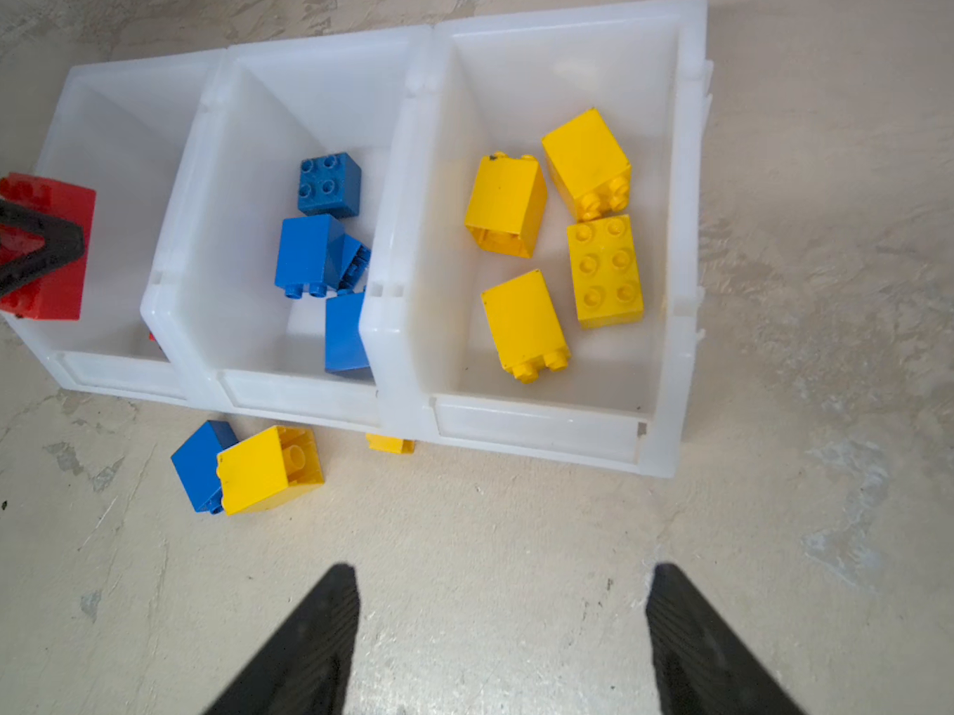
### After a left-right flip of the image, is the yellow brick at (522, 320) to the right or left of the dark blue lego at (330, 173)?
left

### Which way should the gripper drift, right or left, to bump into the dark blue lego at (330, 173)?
left

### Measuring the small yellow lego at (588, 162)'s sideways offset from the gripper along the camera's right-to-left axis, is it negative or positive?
negative

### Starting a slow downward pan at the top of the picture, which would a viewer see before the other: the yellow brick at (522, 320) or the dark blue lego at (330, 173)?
the dark blue lego

